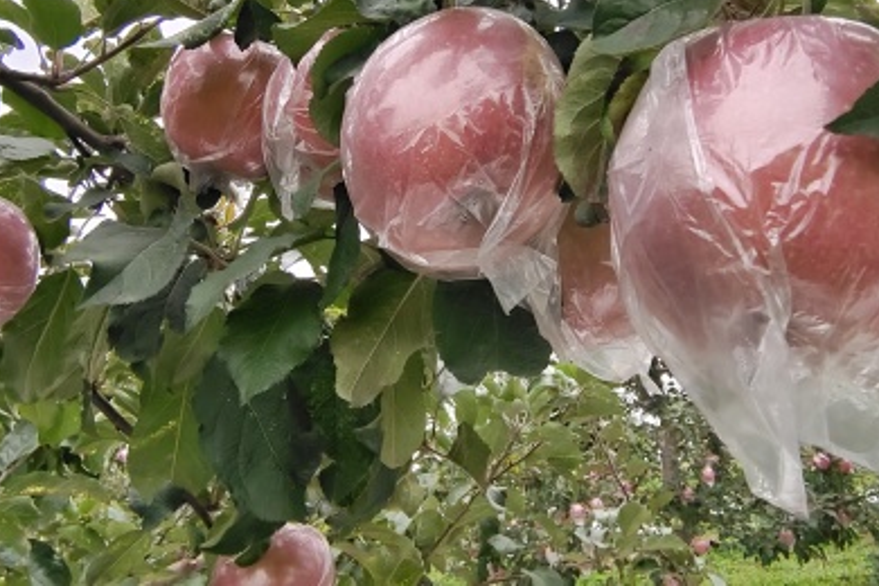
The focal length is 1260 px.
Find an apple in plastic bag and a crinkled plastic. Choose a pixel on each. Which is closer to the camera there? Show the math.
Apple in plastic bag: pixel (454, 140), depth ≈ 42.4 cm
Crinkled plastic: pixel (789, 255), depth ≈ 34.5 cm
Comparison: 34.5 < 42.4
Closer: crinkled plastic
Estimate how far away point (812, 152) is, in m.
0.34
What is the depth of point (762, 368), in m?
0.35
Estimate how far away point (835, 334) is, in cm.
35.7
